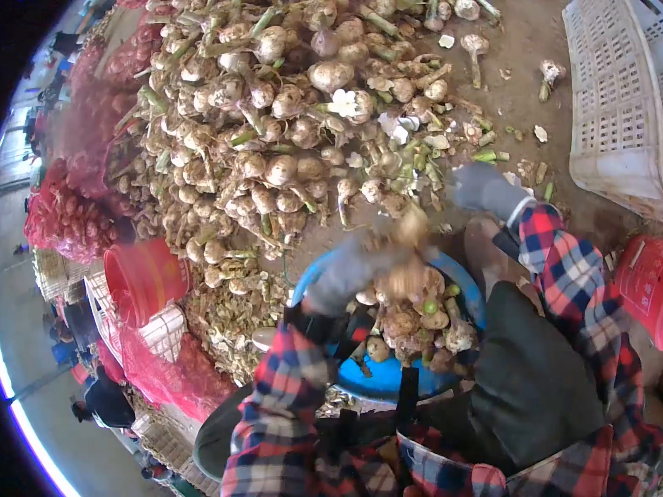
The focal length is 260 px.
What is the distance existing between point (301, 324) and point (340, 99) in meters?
0.33

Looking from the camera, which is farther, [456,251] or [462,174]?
[456,251]

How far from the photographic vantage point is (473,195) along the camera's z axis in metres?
0.31

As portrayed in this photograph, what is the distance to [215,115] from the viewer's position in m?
0.39

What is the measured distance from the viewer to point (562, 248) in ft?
0.64

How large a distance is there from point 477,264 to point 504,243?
0.12 metres

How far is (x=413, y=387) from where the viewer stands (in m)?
0.38

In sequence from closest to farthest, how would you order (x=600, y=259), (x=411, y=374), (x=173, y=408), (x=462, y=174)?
(x=600, y=259), (x=462, y=174), (x=411, y=374), (x=173, y=408)

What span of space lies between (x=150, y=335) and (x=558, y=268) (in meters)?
1.05

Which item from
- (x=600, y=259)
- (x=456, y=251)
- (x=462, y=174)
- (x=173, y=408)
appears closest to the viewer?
(x=600, y=259)

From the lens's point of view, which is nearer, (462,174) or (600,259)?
(600,259)

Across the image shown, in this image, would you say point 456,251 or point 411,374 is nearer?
point 411,374

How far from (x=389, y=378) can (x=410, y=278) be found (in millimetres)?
385

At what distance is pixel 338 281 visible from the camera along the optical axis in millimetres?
265

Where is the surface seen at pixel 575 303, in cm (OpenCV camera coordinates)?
(25.9, 6.1, 17.4)

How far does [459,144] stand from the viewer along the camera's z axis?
421mm

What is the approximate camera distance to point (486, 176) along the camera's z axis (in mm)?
289

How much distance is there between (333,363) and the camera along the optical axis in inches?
11.80

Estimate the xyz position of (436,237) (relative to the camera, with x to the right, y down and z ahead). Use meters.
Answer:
(0.209, -0.022, 0.478)

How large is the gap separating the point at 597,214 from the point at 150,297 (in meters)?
1.16

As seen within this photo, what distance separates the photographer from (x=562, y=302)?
7.32 inches

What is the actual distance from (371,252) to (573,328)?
0.23 meters

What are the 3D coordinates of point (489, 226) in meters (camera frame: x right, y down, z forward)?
(0.294, -0.043, 0.412)
